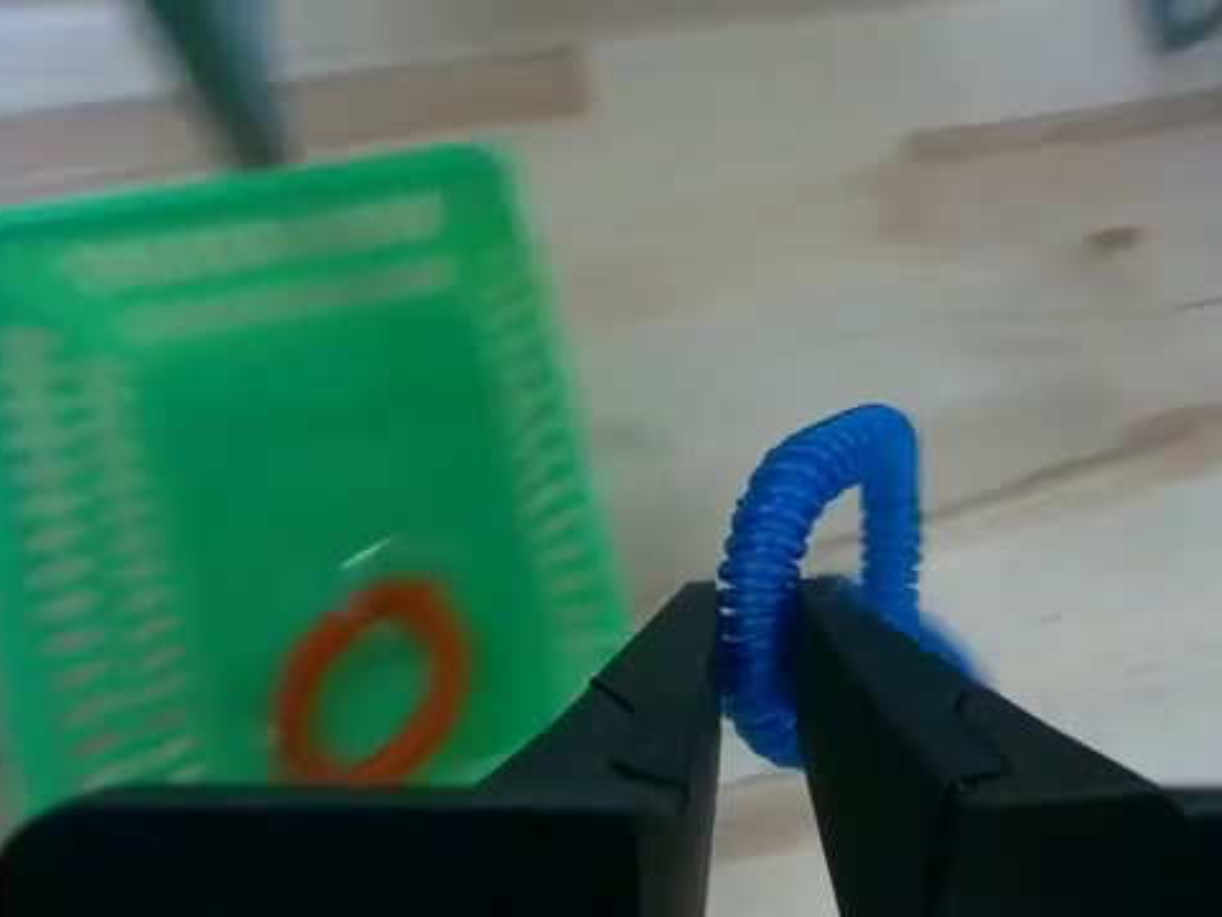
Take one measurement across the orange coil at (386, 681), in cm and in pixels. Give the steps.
Actual size ~ 4.5 cm
Edge pixels: (281, 681), (467, 681)
Apparent size = 467 - 281 = 186 px
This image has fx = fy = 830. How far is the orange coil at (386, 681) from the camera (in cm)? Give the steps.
Depth = focal length * actual size / apparent size = 830 * 4.5 / 186 = 20.1 cm
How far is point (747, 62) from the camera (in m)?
0.251
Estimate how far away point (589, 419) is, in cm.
22.6
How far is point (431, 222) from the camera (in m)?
0.190
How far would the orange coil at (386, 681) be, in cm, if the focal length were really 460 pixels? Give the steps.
Depth = focal length * actual size / apparent size = 460 * 4.5 / 186 = 11.1 cm
